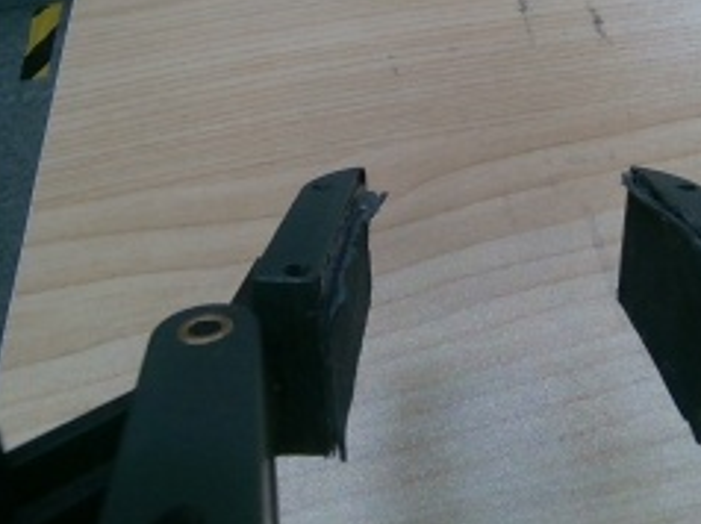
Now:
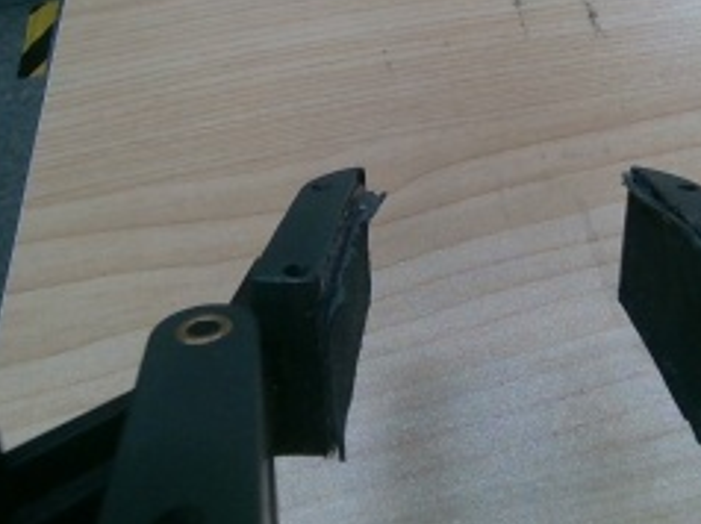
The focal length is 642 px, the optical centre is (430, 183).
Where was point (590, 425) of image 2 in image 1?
[596, 429]
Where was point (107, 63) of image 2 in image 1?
[115, 66]
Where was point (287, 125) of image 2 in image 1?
[294, 129]
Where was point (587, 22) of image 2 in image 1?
[593, 28]
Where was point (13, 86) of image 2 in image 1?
[16, 89]
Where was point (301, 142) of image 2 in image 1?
[308, 146]
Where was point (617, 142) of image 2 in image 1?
[622, 148]
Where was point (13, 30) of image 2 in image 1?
[16, 33]
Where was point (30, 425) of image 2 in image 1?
[36, 426]
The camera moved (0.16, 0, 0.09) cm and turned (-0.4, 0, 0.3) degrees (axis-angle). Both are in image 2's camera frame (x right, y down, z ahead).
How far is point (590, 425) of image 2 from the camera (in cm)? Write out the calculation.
In image 1: (596, 429)
Lens distortion: small
Without the rotation = (596, 429) rotated by (0.4, 0, -0.3) degrees = (597, 423)
Disparity in x = 597 − 590 = 7 px, too small to triangulate
Depth by eye ≈ 13.2 cm
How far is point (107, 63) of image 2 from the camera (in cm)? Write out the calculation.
In image 1: (115, 66)
Lens distortion: small
Without the rotation = (115, 66) rotated by (0.4, 0, -0.3) degrees = (114, 63)
Disparity in x = 114 − 107 = 7 px, too small to triangulate
Depth by eye ≈ 20.2 cm
